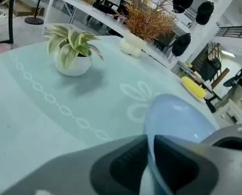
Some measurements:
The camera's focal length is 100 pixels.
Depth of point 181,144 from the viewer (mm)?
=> It's roughly 73 millimeters from the lens.
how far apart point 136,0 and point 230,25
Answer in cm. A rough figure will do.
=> That's roughly 645 centimeters.
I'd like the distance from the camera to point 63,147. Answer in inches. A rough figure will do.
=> I'd say 4 inches.
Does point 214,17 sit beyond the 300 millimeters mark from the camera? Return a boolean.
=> true
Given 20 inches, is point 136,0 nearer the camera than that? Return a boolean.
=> true
